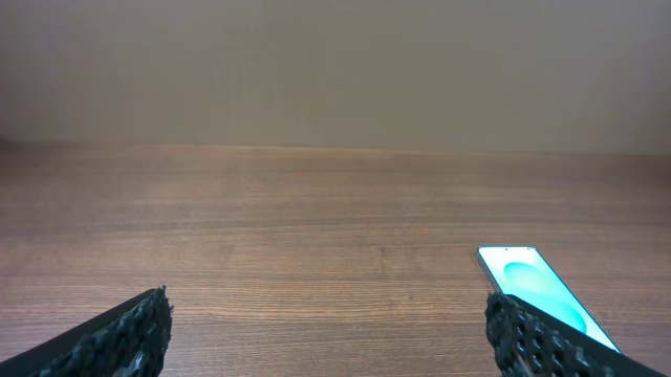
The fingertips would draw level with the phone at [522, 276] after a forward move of 20 cm.
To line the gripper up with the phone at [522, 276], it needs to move 19 cm right.
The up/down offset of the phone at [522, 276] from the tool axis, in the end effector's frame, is 16 cm down.
